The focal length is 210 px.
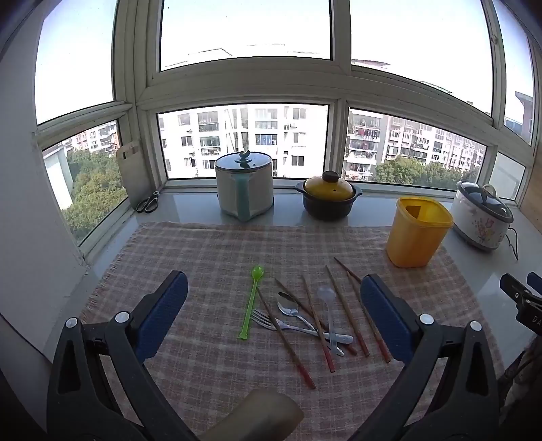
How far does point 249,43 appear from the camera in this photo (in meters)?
0.491

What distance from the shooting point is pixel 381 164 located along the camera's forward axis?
720 mm

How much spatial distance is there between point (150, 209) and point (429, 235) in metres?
0.810

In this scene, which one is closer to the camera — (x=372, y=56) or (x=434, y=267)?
(x=434, y=267)

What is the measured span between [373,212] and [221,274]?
50.3 cm

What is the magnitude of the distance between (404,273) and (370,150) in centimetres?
47.9

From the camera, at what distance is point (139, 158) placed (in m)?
0.641

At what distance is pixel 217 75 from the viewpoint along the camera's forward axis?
0.532 m

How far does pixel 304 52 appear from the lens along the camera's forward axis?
499 mm

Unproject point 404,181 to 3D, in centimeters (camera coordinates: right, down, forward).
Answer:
(56.4, -13.7, 75.1)

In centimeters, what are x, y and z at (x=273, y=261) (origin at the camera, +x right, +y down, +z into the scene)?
(0.5, 10.5, 45.5)

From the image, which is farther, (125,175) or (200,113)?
(200,113)

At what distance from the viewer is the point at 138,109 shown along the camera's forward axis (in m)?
0.578

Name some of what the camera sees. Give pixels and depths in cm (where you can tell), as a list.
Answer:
- fork (267, 320): 33.1 cm
- cutting board (130, 176): 60.7 cm
- yellow-lidded casserole (328, 196): 54.3 cm
- metal spoon (288, 303): 35.3 cm
- clear plastic spoon (328, 305)
- checked cloth (203, 257): 46.2 cm

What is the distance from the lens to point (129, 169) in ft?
1.964

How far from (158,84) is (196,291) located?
66.4 cm

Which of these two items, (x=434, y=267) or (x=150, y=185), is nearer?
(x=434, y=267)

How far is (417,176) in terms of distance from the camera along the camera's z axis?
2.401 ft
